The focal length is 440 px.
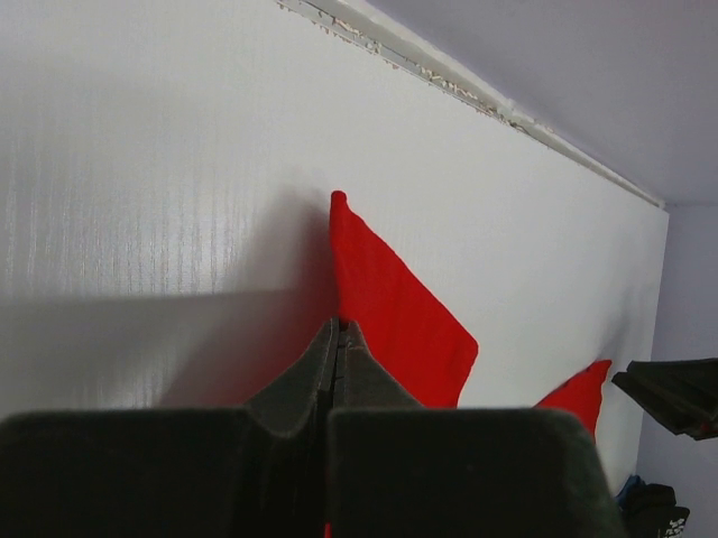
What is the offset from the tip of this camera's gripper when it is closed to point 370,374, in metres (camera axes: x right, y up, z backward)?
(0.008, -0.003, 0.054)

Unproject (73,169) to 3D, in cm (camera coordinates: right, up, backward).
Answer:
(-8.0, 2.9, -12.0)

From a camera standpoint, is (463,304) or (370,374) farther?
(463,304)

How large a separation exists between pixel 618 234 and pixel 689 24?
33.8 centimetres

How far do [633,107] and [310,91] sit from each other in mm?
236

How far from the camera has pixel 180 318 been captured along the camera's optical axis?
0.15 meters

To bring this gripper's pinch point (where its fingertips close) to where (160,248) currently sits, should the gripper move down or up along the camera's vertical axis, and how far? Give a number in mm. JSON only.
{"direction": "up", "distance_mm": 27}

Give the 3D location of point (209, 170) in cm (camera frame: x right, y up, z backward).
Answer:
(-5.1, 3.5, -14.8)

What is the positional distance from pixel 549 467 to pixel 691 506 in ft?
2.94

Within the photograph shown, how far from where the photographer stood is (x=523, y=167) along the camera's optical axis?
1.014 ft

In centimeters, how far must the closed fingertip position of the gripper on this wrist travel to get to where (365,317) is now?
4.0

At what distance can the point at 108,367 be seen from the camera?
132 millimetres

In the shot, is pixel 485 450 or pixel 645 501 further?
pixel 645 501

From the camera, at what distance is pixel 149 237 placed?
0.447ft

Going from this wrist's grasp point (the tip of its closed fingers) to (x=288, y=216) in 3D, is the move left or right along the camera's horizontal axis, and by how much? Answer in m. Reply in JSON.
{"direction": "left", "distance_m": 0.022}

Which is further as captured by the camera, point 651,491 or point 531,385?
point 651,491

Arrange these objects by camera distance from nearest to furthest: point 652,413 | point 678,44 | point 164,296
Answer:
point 164,296, point 678,44, point 652,413

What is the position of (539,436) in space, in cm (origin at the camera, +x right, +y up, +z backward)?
(1.3, -1.2, -3.3)

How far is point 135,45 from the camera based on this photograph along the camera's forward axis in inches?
5.01

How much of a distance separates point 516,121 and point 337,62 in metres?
0.17

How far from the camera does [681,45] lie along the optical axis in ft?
0.70

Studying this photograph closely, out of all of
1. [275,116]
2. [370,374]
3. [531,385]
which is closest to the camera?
[370,374]

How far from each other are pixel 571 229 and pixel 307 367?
1.168 ft

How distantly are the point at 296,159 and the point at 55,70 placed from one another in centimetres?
8.0

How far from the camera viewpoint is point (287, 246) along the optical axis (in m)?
0.17

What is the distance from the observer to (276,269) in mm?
171

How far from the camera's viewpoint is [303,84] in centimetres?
17.1
